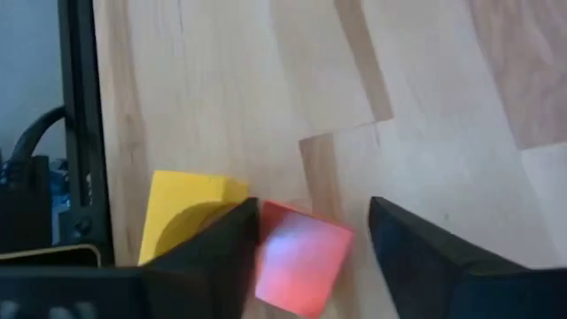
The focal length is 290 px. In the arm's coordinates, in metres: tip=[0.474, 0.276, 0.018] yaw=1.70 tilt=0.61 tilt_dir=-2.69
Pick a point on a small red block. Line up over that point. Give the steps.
Small red block: at (301, 257)
Where the gripper would land: (319, 212)
Gap right in the picture: about -0.004 m
Gap up in the picture: about -0.016 m
Picture right, in the arm's axes = (cos(yaw), sin(yaw)) = (cos(1.70), sin(1.70)) = (-0.129, 0.992)
Picture up, in the arm's axes = (-sin(yaw), cos(yaw)) = (-0.992, -0.129)
Move = gap right * picture right + gap up * picture up = -0.004 * (-0.129, 0.992) + (-0.016) * (-0.992, -0.129) = (0.016, -0.002) m
Target = tip + move = (0.474, 0.276) + (0.016, -0.002) = (0.490, 0.274) m
Length of the move = sqrt(0.016^2 + (-0.002)^2) = 0.016 m
Lined up before the move (within 0.02 m)? 0.016 < 0.02, so yes
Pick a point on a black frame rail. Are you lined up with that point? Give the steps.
Black frame rail: at (79, 133)
Where the gripper would land: (319, 212)
Gap right in the picture: about -0.126 m
Gap up in the picture: about 0.043 m
Picture right, in the arm's axes = (cos(yaw), sin(yaw)) = (cos(1.70), sin(1.70)) = (-0.129, 0.992)
Picture up, in the arm's axes = (-sin(yaw), cos(yaw)) = (-0.992, -0.129)
Move = gap right * picture right + gap up * picture up = -0.126 * (-0.129, 0.992) + 0.043 * (-0.992, -0.129) = (-0.026, -0.131) m
Target = tip + move = (0.474, 0.276) + (-0.026, -0.131) = (0.448, 0.145) m
Length of the move = sqrt((-0.026)^2 + (-0.131)^2) = 0.134 m
Lined up (within 0.02 m)? 0.134 >= 0.02, so no
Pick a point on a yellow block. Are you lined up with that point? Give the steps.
Yellow block: at (191, 213)
Where the gripper would land: (319, 212)
Gap right in the picture: about -0.044 m
Gap up in the picture: about 0.000 m
Picture right, in the arm's axes = (cos(yaw), sin(yaw)) = (cos(1.70), sin(1.70)) = (-0.129, 0.992)
Picture up, in the arm's axes = (-sin(yaw), cos(yaw)) = (-0.992, -0.129)
Move = gap right * picture right + gap up * picture up = -0.044 * (-0.129, 0.992) + 0.000 * (-0.992, -0.129) = (0.006, -0.044) m
Target = tip + move = (0.474, 0.276) + (0.006, -0.044) = (0.480, 0.232) m
Length of the move = sqrt(0.006^2 + (-0.044)^2) = 0.044 m
Lined up (within 0.02 m)? 0.044 >= 0.02, so no
